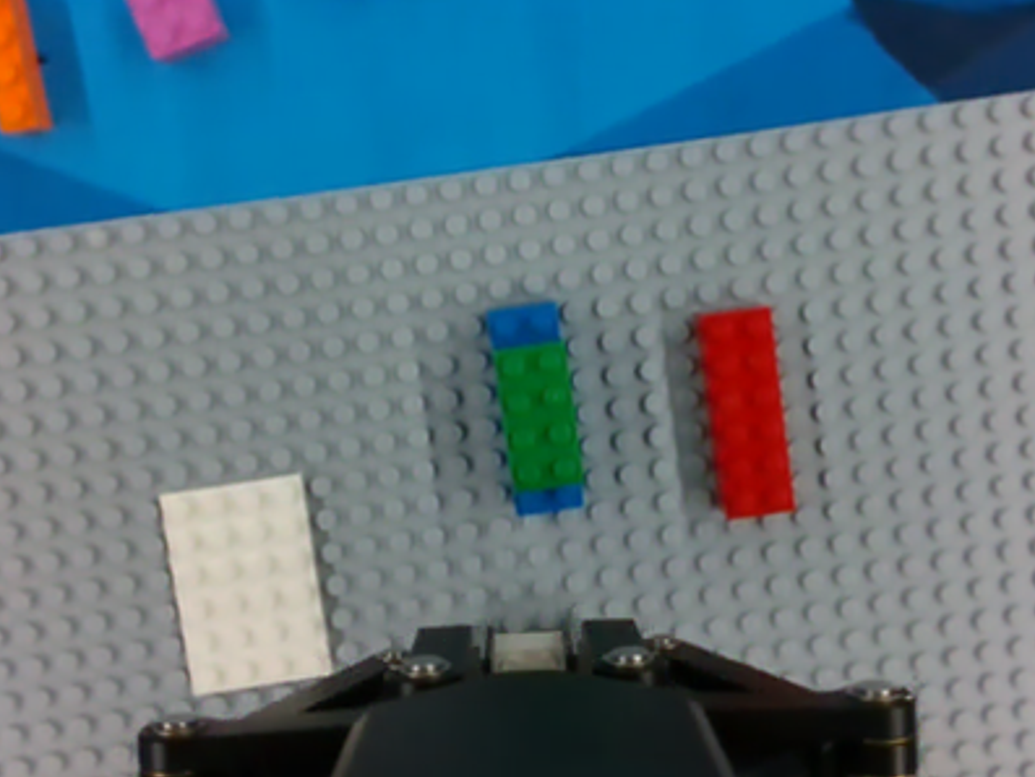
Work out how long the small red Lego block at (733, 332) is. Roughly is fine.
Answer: 2 inches
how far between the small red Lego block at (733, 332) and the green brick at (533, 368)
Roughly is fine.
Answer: 2 inches
